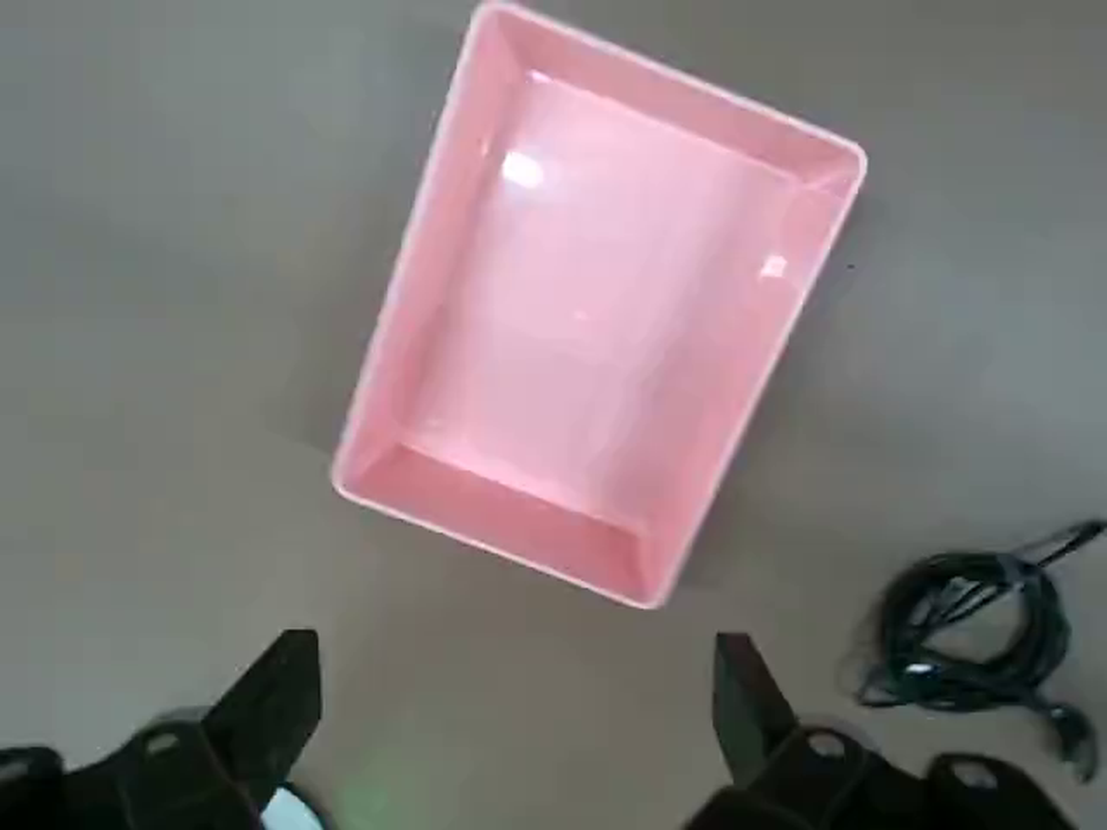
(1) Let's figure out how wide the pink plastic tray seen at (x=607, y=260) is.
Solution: 9.6 inches
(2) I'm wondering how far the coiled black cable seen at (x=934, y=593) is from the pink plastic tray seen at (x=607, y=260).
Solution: 15.0 inches
